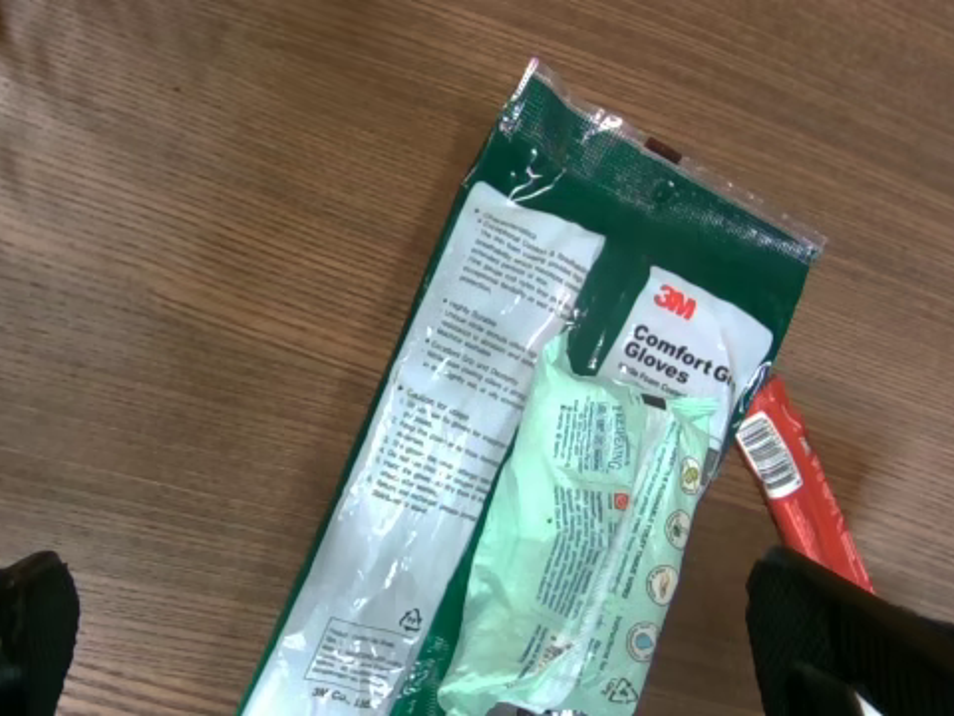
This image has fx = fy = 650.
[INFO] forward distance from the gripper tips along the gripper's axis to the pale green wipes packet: 8.2 cm.
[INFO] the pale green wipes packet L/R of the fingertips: Right.
